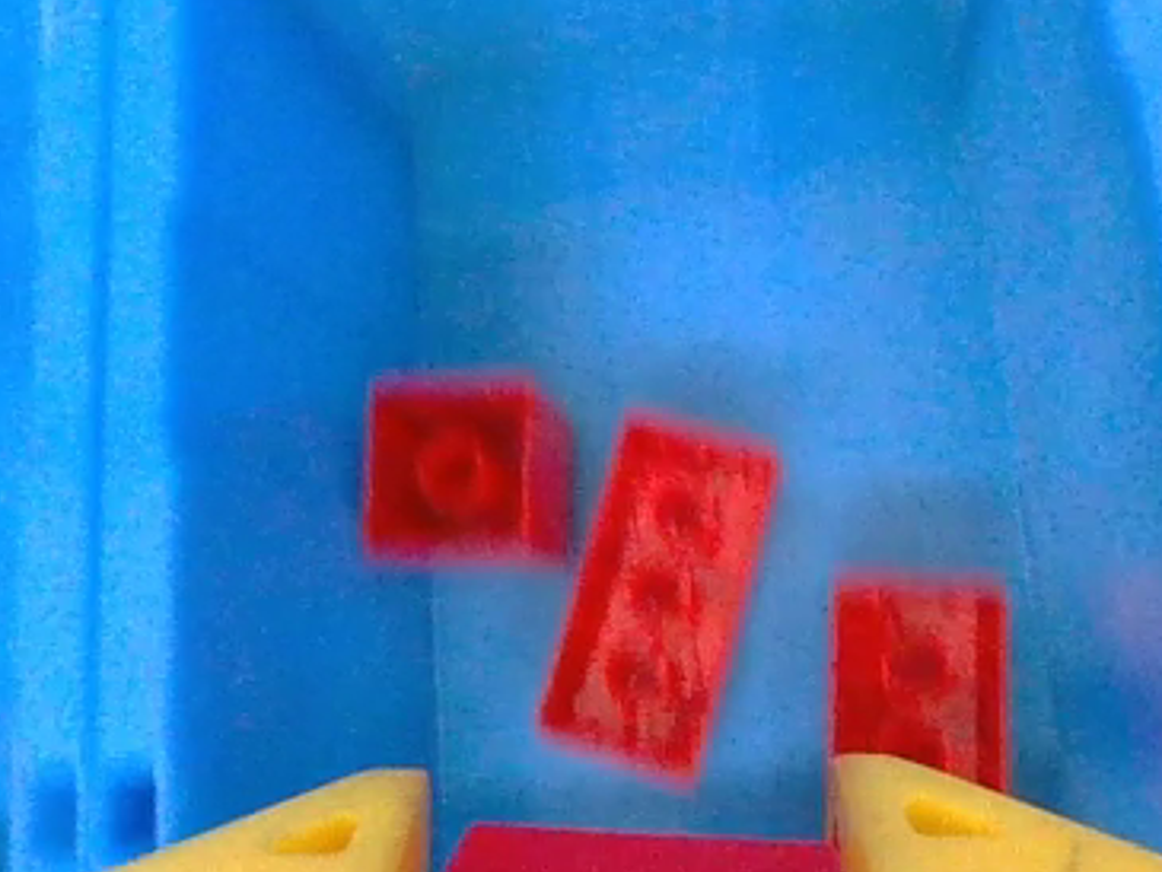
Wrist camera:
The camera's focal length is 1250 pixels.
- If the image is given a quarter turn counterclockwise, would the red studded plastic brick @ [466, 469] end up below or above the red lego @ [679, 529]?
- below
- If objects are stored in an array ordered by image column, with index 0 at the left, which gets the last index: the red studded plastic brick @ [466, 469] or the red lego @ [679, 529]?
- the red lego
